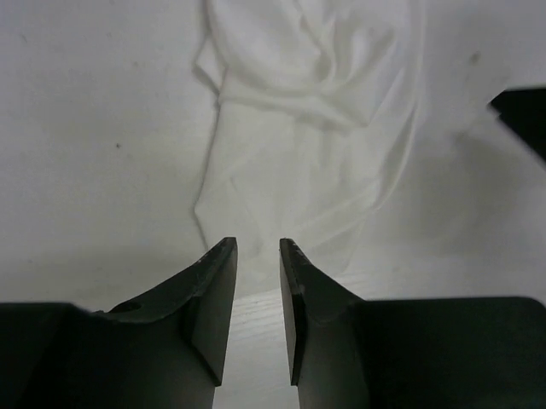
> between point x=175, y=383 and point x=22, y=201 which is further from camera
Answer in a sentence.
Of point x=175, y=383 and point x=22, y=201, the one sitting further away is point x=22, y=201.
> Checking: how far is point x=217, y=309 from my camera right now? Answer in a sentence.
Point x=217, y=309 is at a depth of 113mm.
> How far away does point x=489, y=273 sit from the point where this was shot? Answer in a sentence.
Point x=489, y=273 sits 260mm from the camera.
> What's the distance to point x=54, y=147 from the camera position? Answer in a sentence.
From the viewpoint of this photo, point x=54, y=147 is 183mm away.
